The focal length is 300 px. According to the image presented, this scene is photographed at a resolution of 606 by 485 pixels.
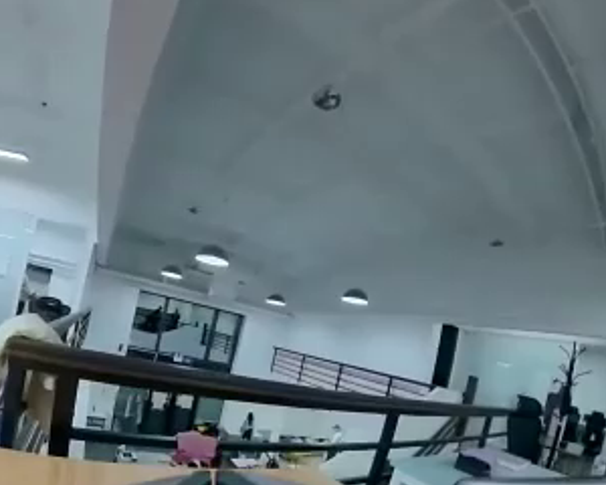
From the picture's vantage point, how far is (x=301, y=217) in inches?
208.52

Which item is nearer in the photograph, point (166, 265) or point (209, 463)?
point (209, 463)

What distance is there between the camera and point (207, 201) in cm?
508.5

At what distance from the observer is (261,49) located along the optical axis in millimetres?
2571

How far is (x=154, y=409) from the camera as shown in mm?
6279

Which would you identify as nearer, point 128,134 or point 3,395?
point 3,395

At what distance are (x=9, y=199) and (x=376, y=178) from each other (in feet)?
19.005

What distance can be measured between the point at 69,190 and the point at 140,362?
17.978 ft

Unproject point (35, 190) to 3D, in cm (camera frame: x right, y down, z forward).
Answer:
(-439.2, -117.1, 397.8)

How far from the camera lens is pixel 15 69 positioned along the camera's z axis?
253.3 cm

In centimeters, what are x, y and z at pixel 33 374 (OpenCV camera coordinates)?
(-76.0, 35.2, 58.2)

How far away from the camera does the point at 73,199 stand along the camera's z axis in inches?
175.41

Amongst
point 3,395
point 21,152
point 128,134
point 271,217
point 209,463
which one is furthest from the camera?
point 271,217

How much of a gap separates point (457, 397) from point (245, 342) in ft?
16.135

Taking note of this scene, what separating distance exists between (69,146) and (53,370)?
4.982m

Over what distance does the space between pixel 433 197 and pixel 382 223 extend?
995mm

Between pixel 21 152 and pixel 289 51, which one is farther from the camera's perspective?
pixel 21 152

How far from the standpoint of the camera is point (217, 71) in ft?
9.201

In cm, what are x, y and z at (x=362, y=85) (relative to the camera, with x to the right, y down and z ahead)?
(57.8, -141.8, 283.8)

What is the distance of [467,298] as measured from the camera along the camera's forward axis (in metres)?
6.121

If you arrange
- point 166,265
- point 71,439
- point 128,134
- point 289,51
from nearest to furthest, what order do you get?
point 71,439 < point 128,134 < point 289,51 < point 166,265

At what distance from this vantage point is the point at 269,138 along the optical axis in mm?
3660

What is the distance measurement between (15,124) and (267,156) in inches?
154.62
